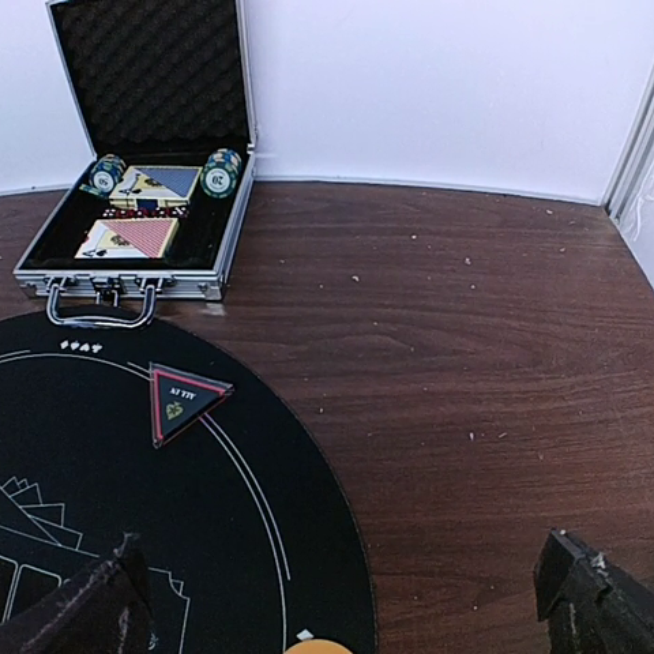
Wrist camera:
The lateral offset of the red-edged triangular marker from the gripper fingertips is 11.2 centimeters left.
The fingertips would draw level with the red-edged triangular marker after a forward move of 20.1 centimeters.
